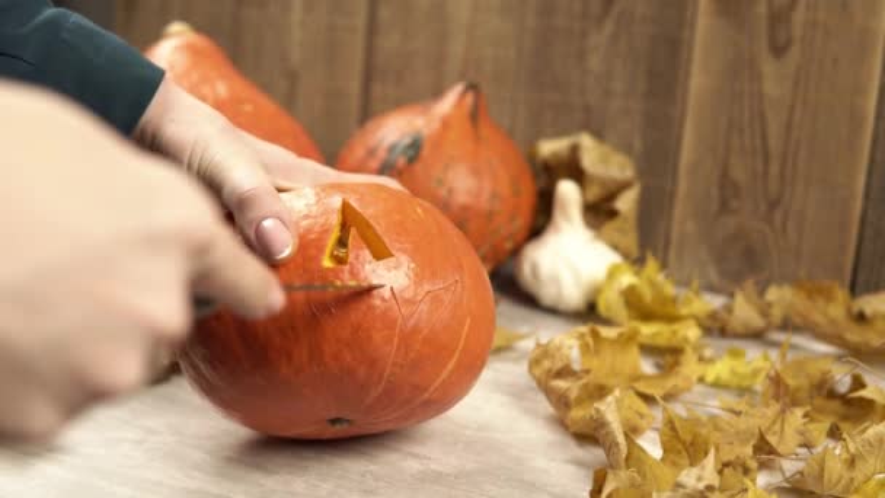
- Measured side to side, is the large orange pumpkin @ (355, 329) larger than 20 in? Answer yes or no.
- no
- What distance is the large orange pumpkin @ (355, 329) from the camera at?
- roughly 0.963 m
